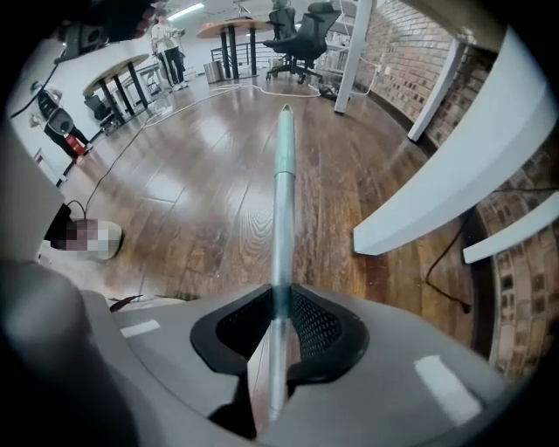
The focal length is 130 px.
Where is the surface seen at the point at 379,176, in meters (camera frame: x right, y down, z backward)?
(0.295, -0.130, -0.323)

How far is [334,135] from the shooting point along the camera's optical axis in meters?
0.408

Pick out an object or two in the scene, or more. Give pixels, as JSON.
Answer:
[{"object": "handle", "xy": [281, 192]}]

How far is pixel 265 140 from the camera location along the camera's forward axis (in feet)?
1.208

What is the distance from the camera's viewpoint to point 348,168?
0.326 meters

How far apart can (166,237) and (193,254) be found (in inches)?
3.24

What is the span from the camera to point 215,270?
0.203 m

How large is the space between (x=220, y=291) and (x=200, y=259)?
0.221 feet

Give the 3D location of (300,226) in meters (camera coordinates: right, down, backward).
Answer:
(0.038, 0.012, -0.246)

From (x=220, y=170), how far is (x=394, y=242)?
0.387 metres

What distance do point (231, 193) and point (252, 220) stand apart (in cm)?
8.6

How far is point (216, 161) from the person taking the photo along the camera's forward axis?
320mm

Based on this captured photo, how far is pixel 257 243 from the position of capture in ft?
0.747

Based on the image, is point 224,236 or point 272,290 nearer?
point 272,290

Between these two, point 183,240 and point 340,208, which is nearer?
point 183,240

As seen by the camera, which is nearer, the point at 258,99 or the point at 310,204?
the point at 310,204

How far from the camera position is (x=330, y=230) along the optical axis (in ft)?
0.800

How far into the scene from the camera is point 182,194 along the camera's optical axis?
270mm
